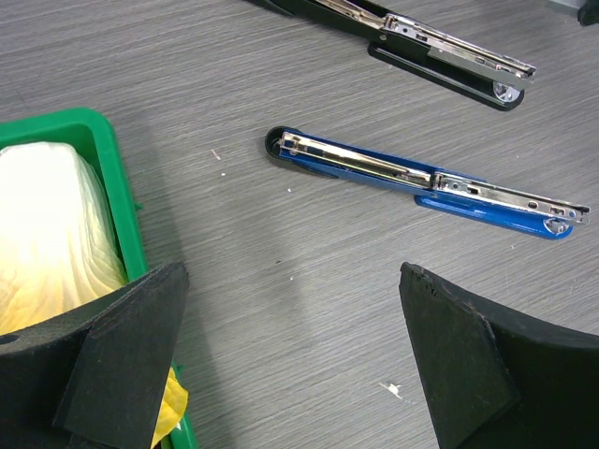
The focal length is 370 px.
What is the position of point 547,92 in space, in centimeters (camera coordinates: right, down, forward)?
(24.2, -13.1, 35.5)

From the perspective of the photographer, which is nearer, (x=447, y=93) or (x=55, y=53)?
(x=55, y=53)

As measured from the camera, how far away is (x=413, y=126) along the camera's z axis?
12.98 inches

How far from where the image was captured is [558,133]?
35.2cm

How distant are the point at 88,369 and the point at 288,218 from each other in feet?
0.761

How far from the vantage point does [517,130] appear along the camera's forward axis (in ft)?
1.132

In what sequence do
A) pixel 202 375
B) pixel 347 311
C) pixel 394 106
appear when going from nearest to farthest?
pixel 202 375 → pixel 347 311 → pixel 394 106

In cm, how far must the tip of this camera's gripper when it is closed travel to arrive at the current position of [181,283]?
4.4

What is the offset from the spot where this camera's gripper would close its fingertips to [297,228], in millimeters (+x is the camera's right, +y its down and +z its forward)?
(1, -16, 155)

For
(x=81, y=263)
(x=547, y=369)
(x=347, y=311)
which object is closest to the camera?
(x=547, y=369)

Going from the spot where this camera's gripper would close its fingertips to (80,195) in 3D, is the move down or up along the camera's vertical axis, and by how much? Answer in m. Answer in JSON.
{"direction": "up", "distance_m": 0.038}

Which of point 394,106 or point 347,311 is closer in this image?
point 347,311

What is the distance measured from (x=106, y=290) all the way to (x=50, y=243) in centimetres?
4.0

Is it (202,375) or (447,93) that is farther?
(447,93)

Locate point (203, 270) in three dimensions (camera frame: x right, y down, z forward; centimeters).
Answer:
(-7.7, 3.5, 29.0)

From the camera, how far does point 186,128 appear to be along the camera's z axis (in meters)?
0.300

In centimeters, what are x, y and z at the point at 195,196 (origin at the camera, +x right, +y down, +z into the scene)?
(-8.5, -2.4, 29.5)

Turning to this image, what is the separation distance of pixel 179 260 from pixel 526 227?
30.0 cm

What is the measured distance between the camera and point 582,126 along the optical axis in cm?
35.6

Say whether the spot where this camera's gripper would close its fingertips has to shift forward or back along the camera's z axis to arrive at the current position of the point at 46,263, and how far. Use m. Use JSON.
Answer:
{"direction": "forward", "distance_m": 0.054}

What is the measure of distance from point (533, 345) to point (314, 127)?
273 mm

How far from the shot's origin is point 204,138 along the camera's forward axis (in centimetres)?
30.1

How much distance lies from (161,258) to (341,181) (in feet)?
0.523

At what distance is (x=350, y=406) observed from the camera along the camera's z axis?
0.296 m

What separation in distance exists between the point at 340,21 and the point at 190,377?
0.317 m

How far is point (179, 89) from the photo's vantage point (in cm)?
30.3

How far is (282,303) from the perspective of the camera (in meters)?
0.297
